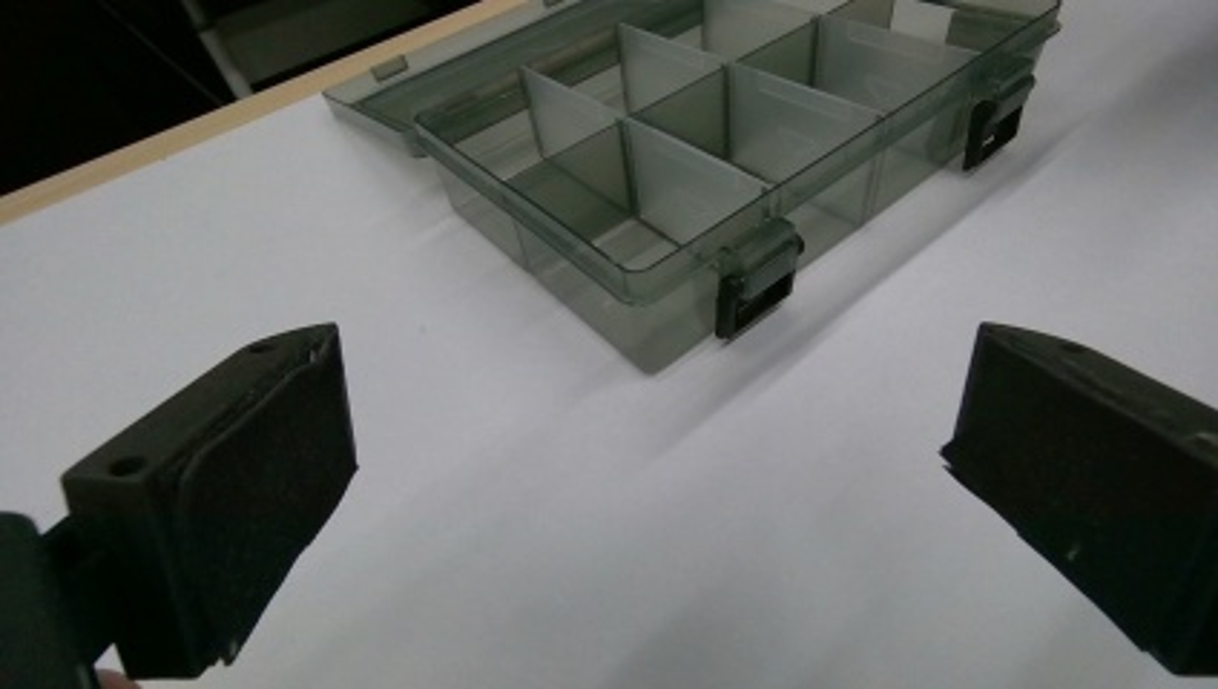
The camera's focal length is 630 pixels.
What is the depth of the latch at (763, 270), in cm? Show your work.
Physical span ~ 2.8 cm
Edges: (719, 304), (801, 242)
Span in the image = sqrt((801 - 719)**2 + (304 - 242)**2) = 103 px
Depth = focal length * physical span / span in the image = 630 * 2.8 / 103 = 17.1 cm
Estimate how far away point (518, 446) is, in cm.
17.3
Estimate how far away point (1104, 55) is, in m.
0.27
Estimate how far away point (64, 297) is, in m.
0.26
